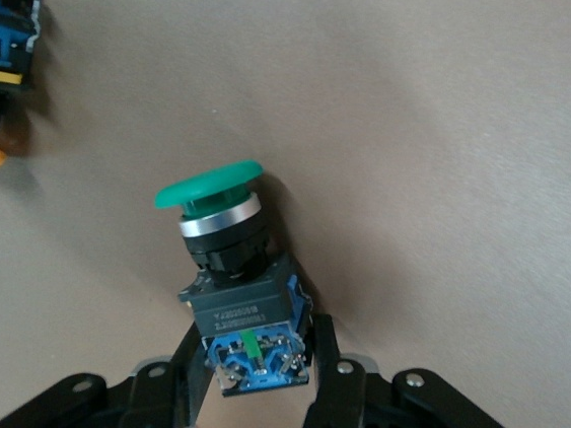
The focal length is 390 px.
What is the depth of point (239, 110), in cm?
14.7
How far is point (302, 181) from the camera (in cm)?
14.7
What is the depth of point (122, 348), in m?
0.18
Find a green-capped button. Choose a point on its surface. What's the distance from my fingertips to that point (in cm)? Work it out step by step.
Where the fingertips would meet: pixel (263, 337), depth ≈ 16.4 cm
Green-capped button: pixel (216, 190), depth ≈ 12.4 cm
Forward = object depth − fingertip depth = 12.4 − 16.4 = -4.0 cm
Right of the fingertips ≈ -1.2 cm
Down from the fingertips ≈ -6.2 cm
Distance = √(forward² + right² + down²) = √((-4.0)² + (-1.2)² + (-6.2)²) = 7.5 cm
